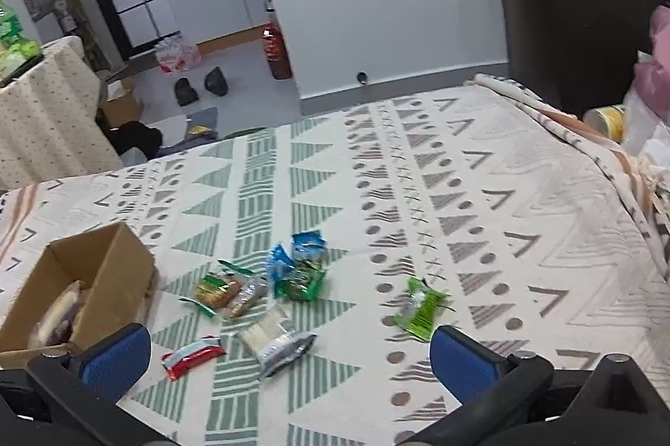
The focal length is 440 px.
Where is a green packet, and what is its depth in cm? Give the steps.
Location: (417, 313)
Endpoints: (410, 333), (428, 287)
Size in the image = sqrt((428 - 410)^2 + (333 - 287)^2) = 49 px
Physical size ≈ 5.0 cm
Depth = focal length * physical size / size in the image = 440 * 5.0 / 49 = 44.9 cm
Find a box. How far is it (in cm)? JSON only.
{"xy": [108, 257], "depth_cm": 48.3}
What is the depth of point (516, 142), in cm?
55.7
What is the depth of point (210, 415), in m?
0.407
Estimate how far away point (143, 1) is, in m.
3.059
